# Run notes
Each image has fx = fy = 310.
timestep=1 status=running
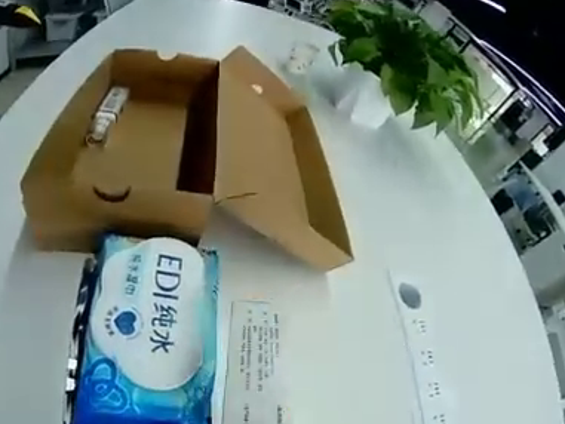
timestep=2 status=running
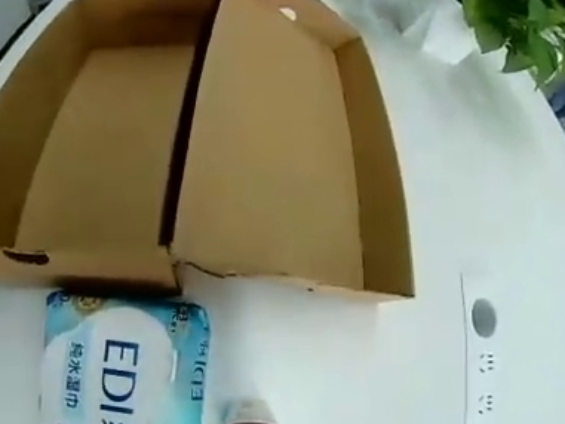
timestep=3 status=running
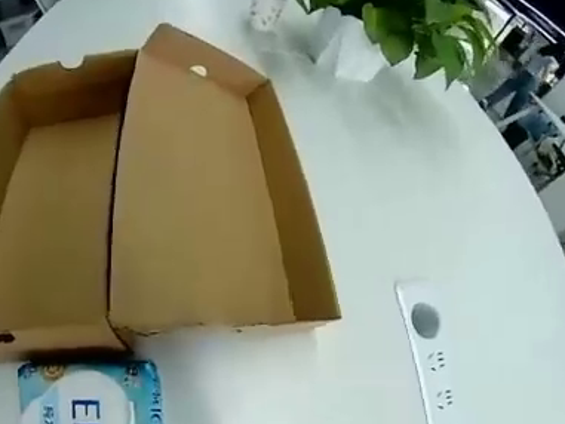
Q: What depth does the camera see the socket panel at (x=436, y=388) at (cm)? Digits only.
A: 25.7
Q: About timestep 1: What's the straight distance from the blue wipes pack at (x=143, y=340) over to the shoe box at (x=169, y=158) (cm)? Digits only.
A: 25.8
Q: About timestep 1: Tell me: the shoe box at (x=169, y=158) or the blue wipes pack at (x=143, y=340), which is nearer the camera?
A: blue wipes pack
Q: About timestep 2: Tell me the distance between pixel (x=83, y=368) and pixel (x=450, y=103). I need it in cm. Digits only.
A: 50.8
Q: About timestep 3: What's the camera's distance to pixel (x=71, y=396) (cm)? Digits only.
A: 12.3
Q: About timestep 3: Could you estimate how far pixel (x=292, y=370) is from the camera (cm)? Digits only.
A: 23.1
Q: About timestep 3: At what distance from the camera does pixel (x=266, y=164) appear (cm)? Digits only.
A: 32.7
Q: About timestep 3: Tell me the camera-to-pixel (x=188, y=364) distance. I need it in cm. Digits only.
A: 21.0
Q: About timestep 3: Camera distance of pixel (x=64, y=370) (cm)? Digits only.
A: 13.5
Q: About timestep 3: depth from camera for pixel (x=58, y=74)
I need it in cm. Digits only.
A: 26.2
